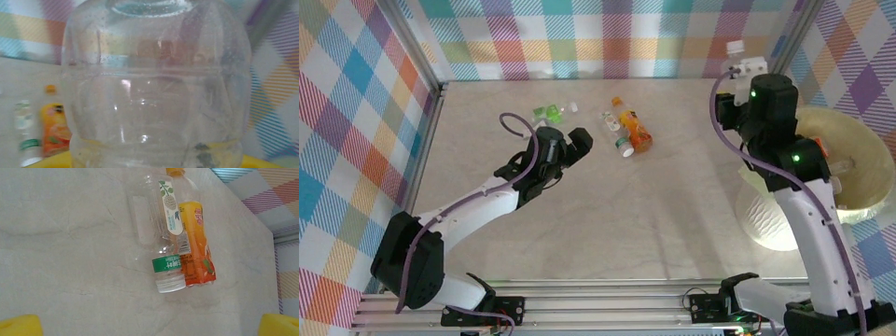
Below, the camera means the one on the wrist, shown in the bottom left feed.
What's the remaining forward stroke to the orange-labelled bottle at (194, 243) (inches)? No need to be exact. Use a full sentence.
Only counting the approach direction, the orange-labelled bottle at (194, 243) is forward of the fingertip plane by 9in.
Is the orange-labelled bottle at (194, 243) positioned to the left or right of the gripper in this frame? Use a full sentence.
Measured against the claw, the orange-labelled bottle at (194, 243) lies right.
